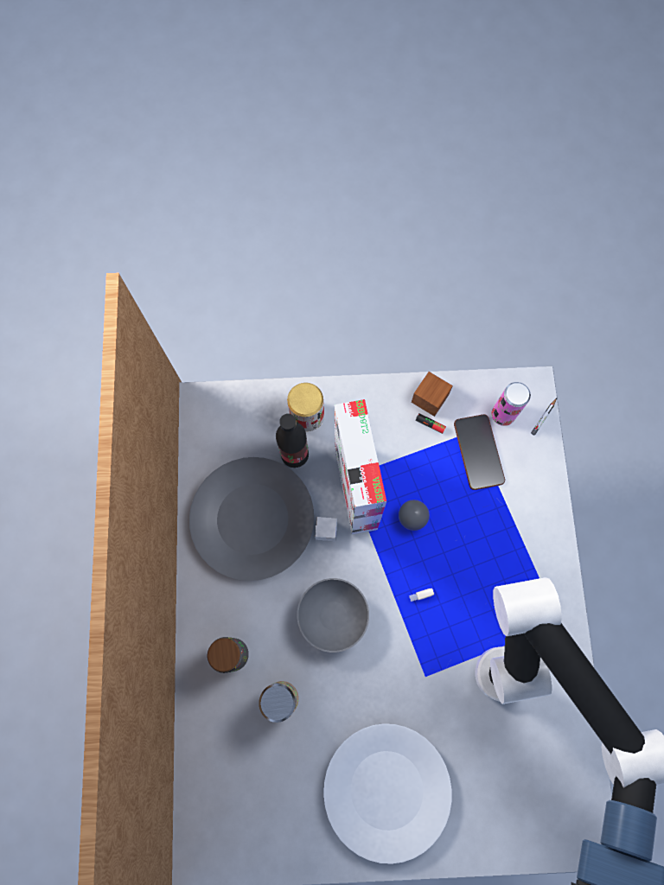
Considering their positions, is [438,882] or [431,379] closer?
[431,379]

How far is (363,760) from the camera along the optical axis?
138.5 centimetres

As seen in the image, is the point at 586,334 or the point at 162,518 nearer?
the point at 162,518

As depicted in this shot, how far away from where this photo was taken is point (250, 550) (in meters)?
1.497

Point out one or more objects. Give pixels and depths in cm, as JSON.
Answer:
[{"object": "box", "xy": [359, 467], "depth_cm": 124.2}, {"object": "bottle", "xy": [291, 442], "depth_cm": 139.4}]

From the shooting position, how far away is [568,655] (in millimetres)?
1123

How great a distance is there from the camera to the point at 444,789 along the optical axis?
1356 millimetres

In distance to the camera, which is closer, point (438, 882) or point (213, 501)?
point (213, 501)

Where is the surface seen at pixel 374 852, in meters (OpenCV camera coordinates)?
(0.078, 0.749, 1.328)

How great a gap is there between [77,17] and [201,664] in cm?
257.4

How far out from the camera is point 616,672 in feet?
6.937

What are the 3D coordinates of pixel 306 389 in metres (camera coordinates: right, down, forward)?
(-0.052, -0.108, 1.481)

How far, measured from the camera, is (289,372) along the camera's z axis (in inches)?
93.73

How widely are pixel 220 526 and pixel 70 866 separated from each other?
1.193m

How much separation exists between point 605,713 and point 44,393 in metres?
1.931

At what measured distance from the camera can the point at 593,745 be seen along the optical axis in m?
1.393

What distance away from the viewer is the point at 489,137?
2.626 metres

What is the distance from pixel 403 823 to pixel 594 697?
47.8cm
